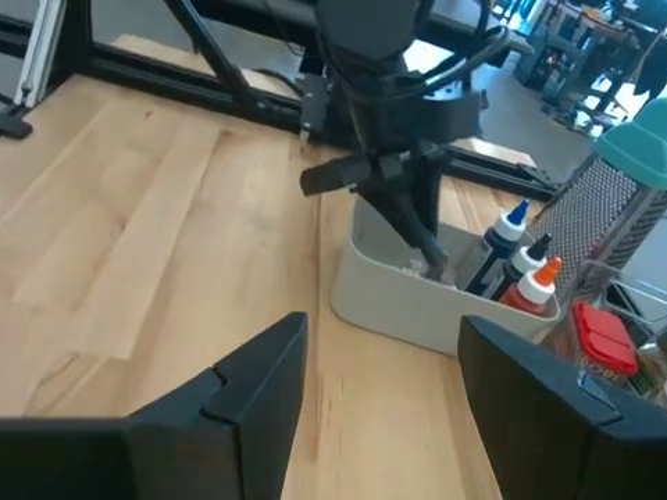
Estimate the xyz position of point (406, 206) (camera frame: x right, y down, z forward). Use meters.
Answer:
(0.063, -0.038, 0.387)

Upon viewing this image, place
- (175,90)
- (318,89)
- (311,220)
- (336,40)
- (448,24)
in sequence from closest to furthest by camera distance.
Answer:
(336,40) < (311,220) < (175,90) < (318,89) < (448,24)

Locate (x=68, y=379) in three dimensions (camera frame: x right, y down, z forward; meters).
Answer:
(-0.175, 0.086, 0.303)

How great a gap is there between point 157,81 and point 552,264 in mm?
548

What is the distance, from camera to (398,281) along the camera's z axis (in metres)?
0.36

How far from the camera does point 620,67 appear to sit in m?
3.92

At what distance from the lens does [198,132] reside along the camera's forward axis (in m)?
0.58

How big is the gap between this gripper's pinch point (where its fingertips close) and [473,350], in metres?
0.02

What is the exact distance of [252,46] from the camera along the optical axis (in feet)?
3.02

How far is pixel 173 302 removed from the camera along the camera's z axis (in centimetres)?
37.5

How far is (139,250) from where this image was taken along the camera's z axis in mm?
406

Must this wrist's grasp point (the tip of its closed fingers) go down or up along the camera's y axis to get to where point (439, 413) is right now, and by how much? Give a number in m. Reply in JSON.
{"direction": "down", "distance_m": 0.115}

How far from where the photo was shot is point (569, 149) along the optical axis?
11.850 ft

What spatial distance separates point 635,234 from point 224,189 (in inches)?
17.45

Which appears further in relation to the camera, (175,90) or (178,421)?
(175,90)

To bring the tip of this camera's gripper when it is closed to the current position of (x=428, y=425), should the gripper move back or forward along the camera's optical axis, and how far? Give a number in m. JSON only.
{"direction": "forward", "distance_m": 0.246}

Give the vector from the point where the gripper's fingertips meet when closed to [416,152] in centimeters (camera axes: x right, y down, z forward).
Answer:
(5.4, -10.0, 26.1)

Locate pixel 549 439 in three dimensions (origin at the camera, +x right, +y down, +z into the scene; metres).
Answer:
(0.033, 0.029, 0.066)

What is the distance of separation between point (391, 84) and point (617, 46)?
15.186ft

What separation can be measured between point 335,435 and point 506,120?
387.0 cm

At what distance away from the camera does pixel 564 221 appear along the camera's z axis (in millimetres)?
470

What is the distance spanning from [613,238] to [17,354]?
0.52m

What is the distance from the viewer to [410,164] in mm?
370

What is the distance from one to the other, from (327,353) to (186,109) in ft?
1.36

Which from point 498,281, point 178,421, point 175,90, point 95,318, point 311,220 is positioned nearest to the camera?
point 178,421

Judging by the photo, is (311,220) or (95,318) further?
(311,220)

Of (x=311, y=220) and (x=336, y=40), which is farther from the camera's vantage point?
(x=311, y=220)
